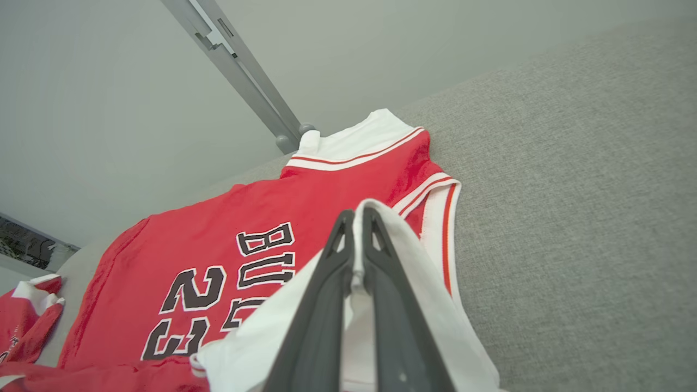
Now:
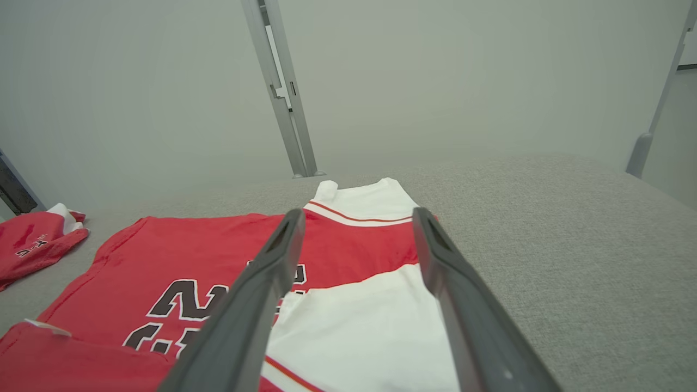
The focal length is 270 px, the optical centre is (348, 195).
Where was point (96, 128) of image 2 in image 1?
[47, 153]
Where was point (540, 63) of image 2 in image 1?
out of view
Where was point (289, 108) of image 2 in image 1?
[232, 53]
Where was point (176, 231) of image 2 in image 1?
[127, 306]
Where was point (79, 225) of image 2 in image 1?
[52, 299]
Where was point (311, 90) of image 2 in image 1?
[250, 20]
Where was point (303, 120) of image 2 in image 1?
[255, 65]
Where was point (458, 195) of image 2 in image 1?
[497, 169]
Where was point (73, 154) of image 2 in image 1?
[46, 185]
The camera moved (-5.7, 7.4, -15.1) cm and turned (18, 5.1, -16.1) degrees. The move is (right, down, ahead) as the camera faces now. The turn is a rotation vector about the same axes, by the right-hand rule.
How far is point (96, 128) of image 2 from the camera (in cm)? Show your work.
Match in image 1: (47, 153)
Lens distortion: too large to triangulate
Depth by eye ~ 79.8 cm
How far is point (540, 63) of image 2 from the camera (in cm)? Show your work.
Match in image 1: out of view, so can't triangulate
Depth by eye ~ 64.3 cm
